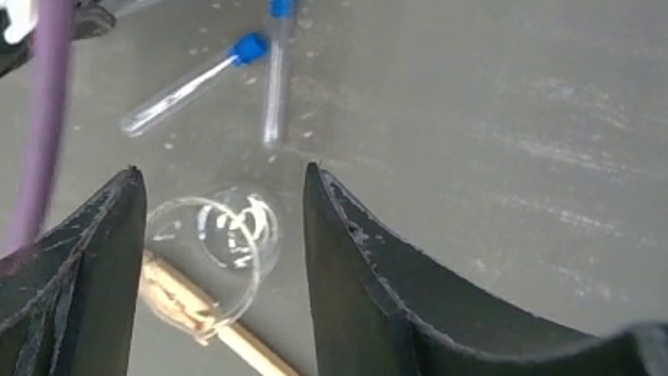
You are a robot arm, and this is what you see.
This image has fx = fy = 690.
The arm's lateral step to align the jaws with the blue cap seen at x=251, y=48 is 0.9 cm to the right.
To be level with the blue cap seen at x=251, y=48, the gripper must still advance 16.0 cm.
